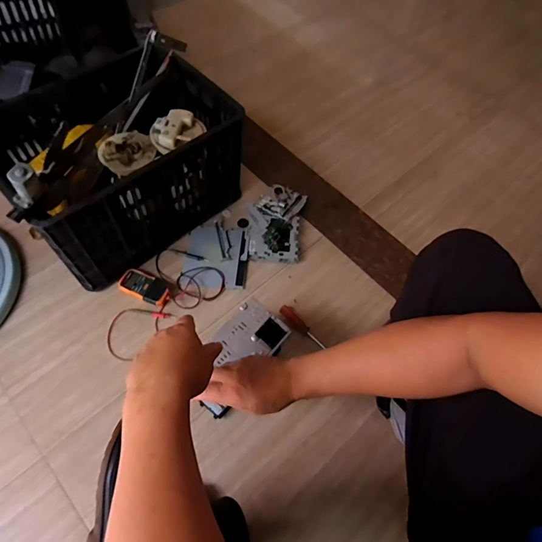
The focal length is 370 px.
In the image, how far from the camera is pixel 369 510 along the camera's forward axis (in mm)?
723

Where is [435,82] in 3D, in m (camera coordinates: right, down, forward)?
(0.680, -0.778, 1.545)

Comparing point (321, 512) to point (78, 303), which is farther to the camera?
point (78, 303)

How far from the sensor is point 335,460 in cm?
77.0

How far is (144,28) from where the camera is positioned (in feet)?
4.195

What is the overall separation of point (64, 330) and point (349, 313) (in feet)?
2.202

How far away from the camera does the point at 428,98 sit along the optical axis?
1.467 m

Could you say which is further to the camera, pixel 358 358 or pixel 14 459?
pixel 14 459

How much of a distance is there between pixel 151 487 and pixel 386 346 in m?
0.290

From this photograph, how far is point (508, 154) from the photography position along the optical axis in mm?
1275

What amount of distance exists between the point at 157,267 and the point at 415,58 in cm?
151.6

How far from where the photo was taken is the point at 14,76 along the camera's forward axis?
92.9cm

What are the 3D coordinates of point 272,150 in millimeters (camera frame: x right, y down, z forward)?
(5, -367, 1142)

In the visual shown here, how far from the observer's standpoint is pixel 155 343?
377 millimetres

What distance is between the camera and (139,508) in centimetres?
25.3

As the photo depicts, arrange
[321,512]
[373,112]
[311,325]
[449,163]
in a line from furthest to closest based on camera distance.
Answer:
1. [373,112]
2. [449,163]
3. [311,325]
4. [321,512]

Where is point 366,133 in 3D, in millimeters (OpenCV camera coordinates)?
(351, -505, 1369)

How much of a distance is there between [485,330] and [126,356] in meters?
0.718

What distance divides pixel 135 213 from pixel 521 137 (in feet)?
4.514

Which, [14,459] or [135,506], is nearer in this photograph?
[135,506]

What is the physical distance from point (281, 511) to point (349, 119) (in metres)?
1.239

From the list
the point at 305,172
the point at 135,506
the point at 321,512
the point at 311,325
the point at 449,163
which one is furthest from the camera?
the point at 449,163

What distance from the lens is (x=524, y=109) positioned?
4.775 ft
